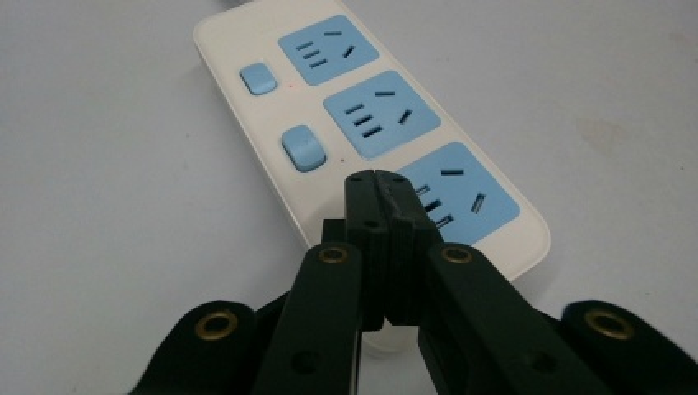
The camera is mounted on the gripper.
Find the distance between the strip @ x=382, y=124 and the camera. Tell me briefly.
13.3 centimetres from the camera.

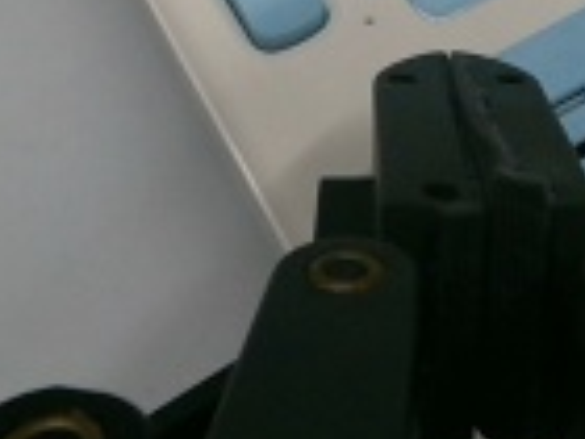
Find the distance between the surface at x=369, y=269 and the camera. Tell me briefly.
7.3 centimetres from the camera.

